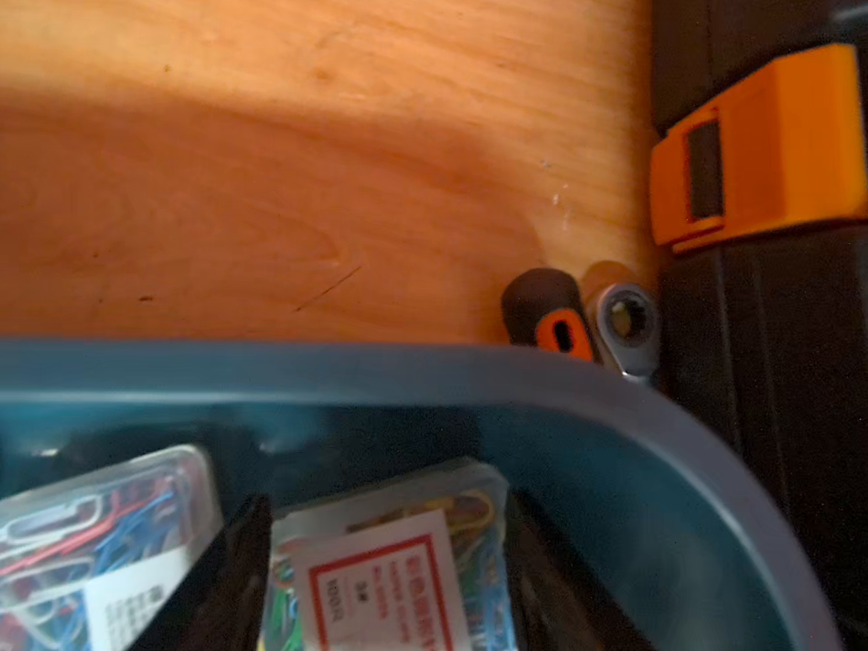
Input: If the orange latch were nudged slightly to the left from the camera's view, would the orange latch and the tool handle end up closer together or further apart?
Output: closer together
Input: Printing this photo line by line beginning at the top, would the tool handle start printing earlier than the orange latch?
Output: no
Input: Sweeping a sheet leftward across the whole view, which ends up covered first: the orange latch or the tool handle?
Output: the orange latch
